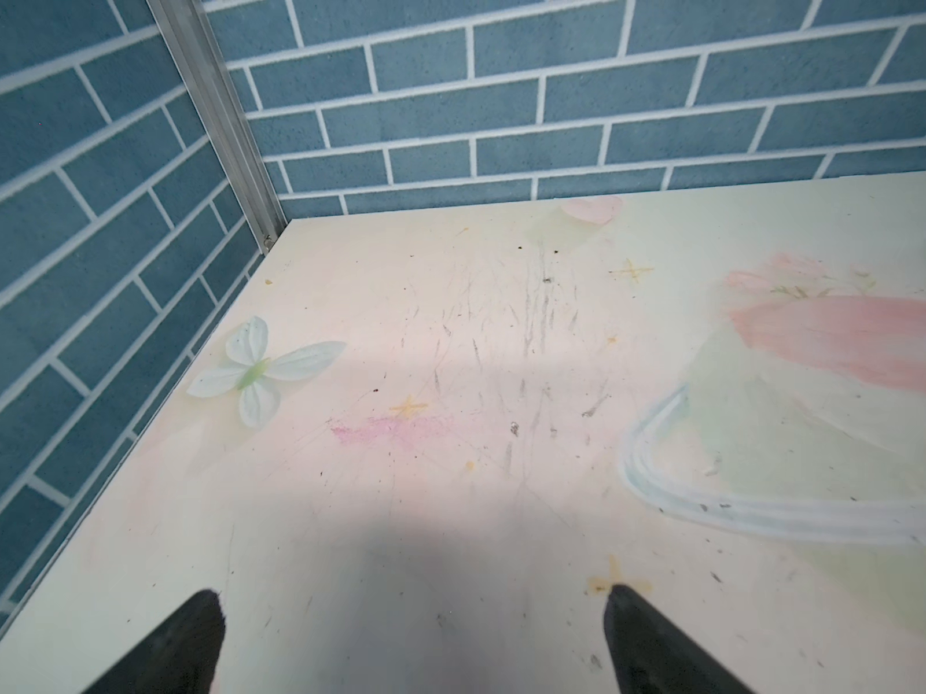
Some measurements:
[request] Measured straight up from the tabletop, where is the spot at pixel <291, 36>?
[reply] about 0.147 m
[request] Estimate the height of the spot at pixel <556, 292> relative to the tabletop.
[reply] about 0.000 m
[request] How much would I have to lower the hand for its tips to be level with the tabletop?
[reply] about 0.090 m
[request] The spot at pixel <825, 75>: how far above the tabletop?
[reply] about 0.062 m
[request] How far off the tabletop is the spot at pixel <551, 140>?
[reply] about 0.038 m
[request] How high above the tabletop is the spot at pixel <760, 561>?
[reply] about 0.000 m
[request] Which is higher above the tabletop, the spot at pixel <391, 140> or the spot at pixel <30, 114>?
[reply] the spot at pixel <30, 114>
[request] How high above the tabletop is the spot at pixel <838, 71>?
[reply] about 0.064 m
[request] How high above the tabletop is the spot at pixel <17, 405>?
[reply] about 0.039 m
